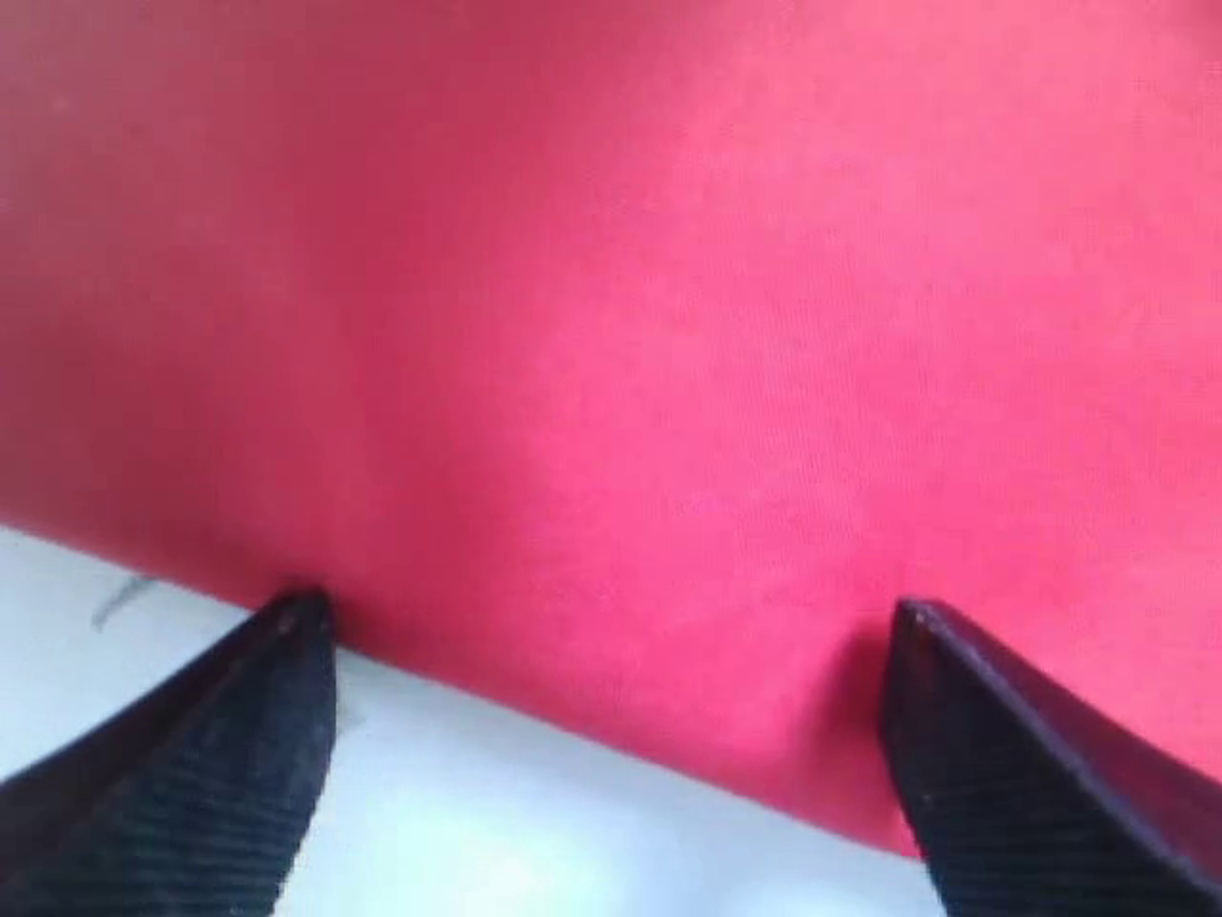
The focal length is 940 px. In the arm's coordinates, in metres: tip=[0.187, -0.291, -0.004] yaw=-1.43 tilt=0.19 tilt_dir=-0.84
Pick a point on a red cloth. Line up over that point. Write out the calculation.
Red cloth: pixel (621, 339)
Where the gripper would land: (618, 661)
Gap right in the picture ≈ 0.001 m
Gap up in the picture ≈ 0.041 m
Picture right, in the arm's axes = (cos(yaw), sin(yaw)) = (cos(-1.43), sin(-1.43)) = (0.140, -0.990)
Picture up, in the arm's axes = (-sin(yaw), cos(yaw)) = (0.990, 0.140)
Move = gap right * picture right + gap up * picture up = 0.001 * (0.140, -0.990) + 0.041 * (0.990, 0.140) = (0.041, 0.005) m
Target = tip + move = (0.187, -0.291) + (0.041, 0.005) = (0.228, -0.286) m
Distance to move = sqrt(0.041^2 + 0.005^2) = 0.041 m
Lined up before the move (within 0.02 m)? 0.041 >= 0.02, so no
